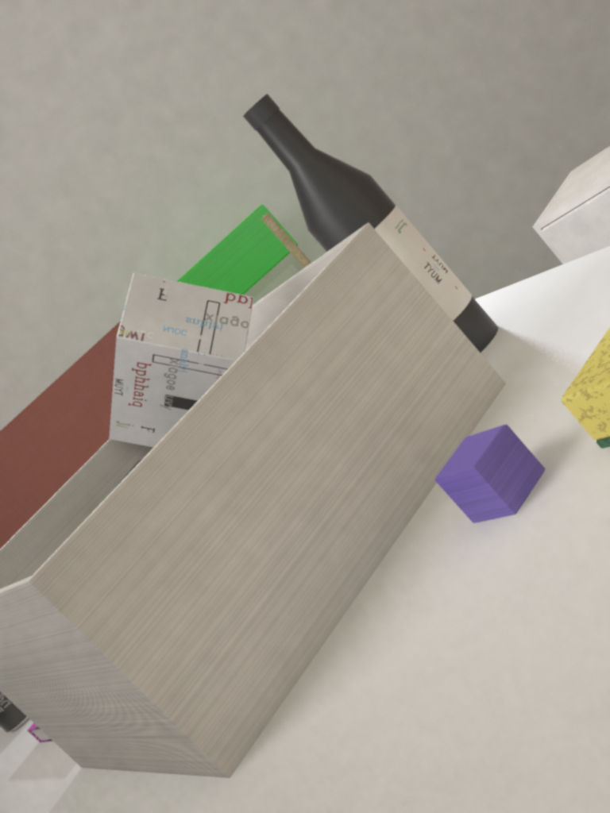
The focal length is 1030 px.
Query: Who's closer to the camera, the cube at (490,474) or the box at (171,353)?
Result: cube
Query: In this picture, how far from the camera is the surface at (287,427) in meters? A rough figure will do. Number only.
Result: 0.7
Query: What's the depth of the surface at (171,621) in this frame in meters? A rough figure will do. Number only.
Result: 0.6
